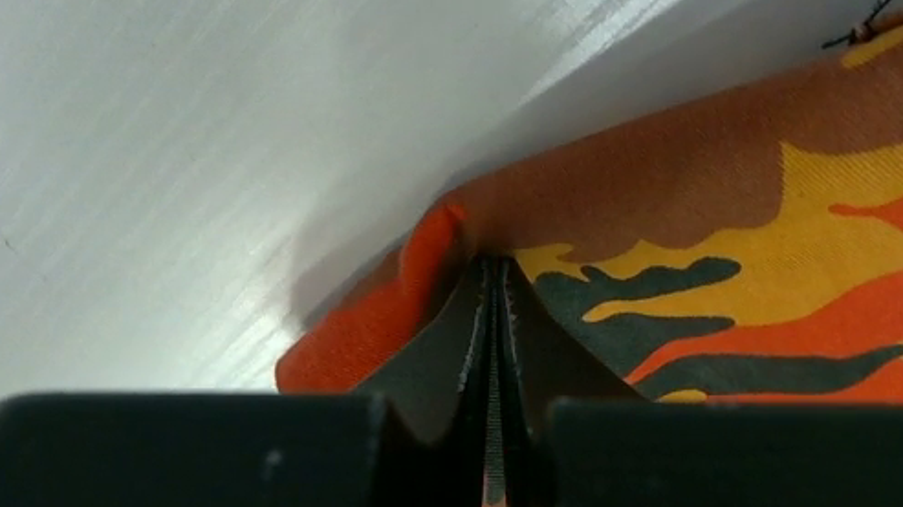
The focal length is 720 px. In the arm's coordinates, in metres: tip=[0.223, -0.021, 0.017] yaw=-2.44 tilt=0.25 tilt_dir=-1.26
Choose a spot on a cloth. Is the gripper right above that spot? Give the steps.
Cloth: pixel (859, 226)
Where the gripper would land: (485, 256)
Offset right in the image ~ 0.067 m
Offset up in the image ~ 0.022 m
Image right, in the arm's axes = (cos(yaw), sin(yaw)) = (cos(-2.44), sin(-2.44)) = (-0.764, -0.645)
Image up, in the arm's axes = (-sin(yaw), cos(yaw)) = (0.645, -0.764)
Move = offset right * image right + offset up * image up = 0.067 * (-0.764, -0.645) + 0.022 * (0.645, -0.764) = (-0.037, -0.060) m
Target = tip + move = (0.223, -0.021) + (-0.037, -0.060) = (0.186, -0.081) m
Distance to move = sqrt((-0.037)**2 + (-0.060)**2) = 0.070 m
Lined up (within 0.02 m)? 0.070 >= 0.02, so no
